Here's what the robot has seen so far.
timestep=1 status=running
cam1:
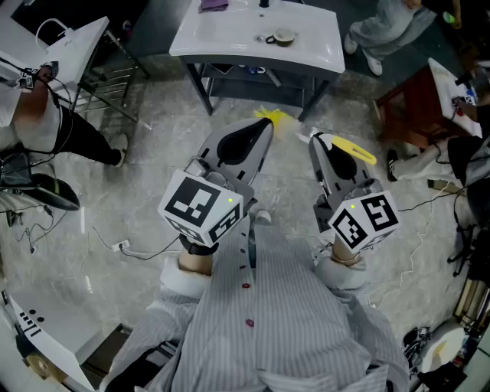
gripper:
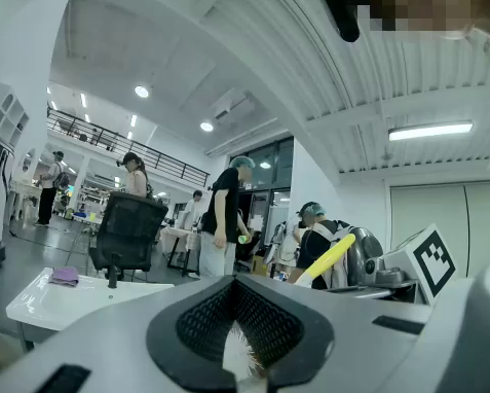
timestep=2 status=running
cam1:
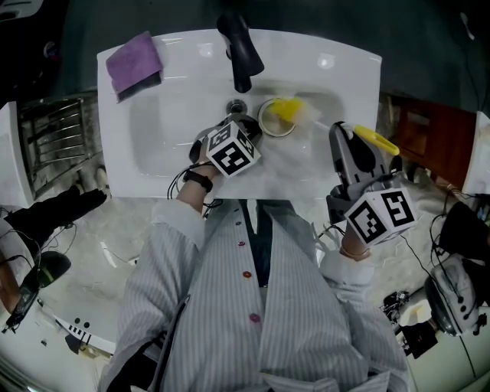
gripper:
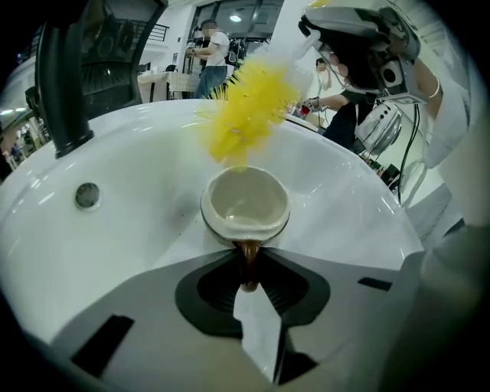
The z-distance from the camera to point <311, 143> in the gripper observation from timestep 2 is 0.20 metres.
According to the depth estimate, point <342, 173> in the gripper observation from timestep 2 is 0.19 metres from the camera.
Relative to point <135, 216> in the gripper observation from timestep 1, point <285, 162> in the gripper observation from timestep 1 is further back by 4.17 metres.
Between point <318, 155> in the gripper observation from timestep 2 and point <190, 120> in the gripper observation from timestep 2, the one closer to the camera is point <190, 120> in the gripper observation from timestep 2.
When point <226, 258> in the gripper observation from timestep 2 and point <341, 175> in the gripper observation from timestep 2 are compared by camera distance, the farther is point <341, 175> in the gripper observation from timestep 2.
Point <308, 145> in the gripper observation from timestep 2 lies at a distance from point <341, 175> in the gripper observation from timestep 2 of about 0.09 metres.
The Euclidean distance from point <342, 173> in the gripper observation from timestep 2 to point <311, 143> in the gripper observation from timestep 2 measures 0.09 metres.
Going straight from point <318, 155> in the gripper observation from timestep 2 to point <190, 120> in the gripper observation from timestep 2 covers 0.23 metres.
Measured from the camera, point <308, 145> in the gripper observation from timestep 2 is 0.20 metres away.
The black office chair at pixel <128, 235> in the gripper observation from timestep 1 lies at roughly 0.99 metres from the camera.
